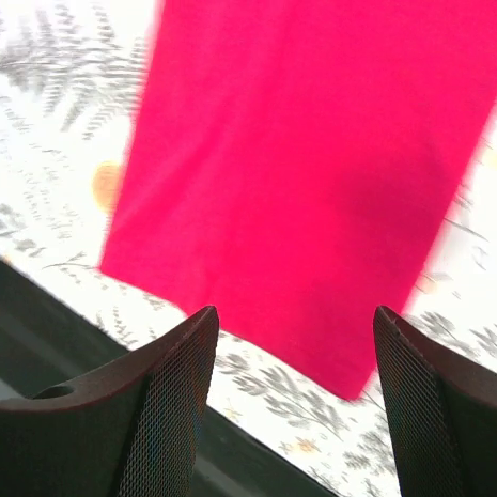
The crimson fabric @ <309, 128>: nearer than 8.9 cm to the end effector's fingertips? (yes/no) No
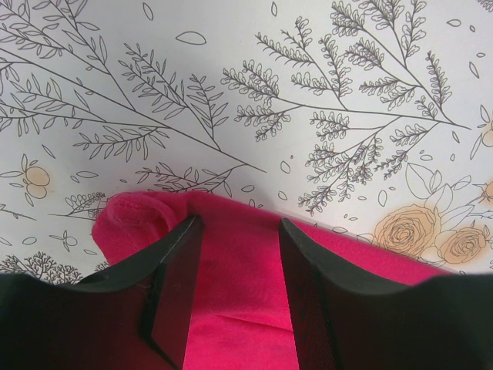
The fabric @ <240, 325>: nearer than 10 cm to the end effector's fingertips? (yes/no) Yes
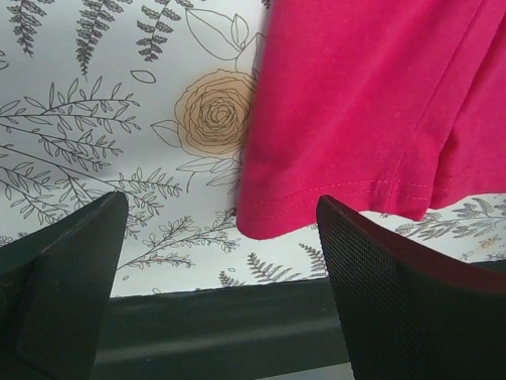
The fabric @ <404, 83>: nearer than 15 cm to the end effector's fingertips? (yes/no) Yes
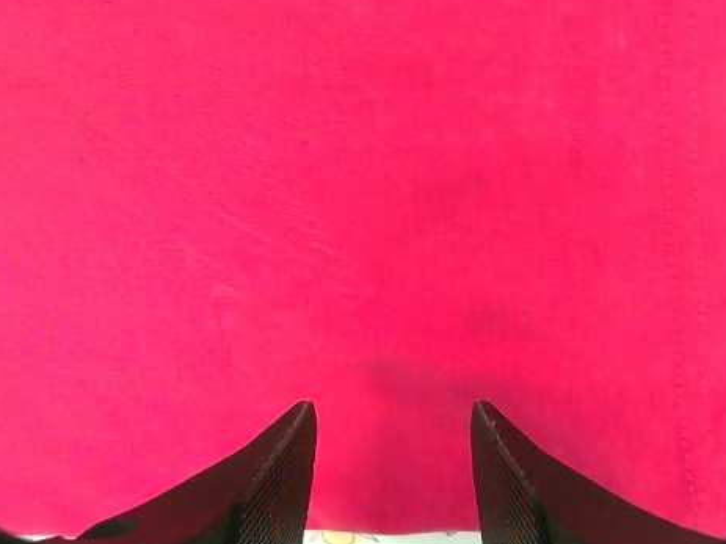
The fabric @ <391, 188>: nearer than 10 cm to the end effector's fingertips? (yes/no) Yes
